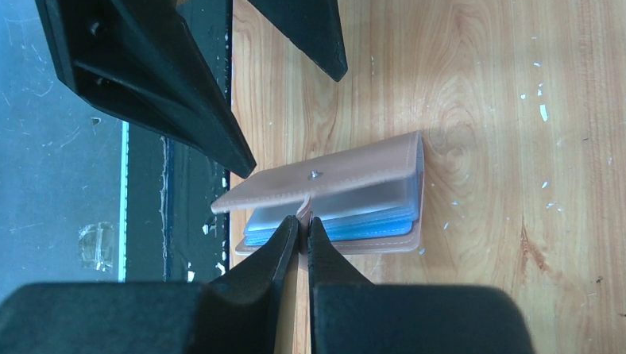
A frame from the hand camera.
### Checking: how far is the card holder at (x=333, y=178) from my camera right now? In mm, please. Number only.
168

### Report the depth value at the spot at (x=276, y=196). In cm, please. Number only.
17

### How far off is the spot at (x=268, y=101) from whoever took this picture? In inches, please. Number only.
10

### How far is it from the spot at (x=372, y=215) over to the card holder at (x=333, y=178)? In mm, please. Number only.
28

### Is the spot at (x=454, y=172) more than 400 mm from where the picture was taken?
Nope

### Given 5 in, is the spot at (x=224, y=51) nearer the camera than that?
Nope

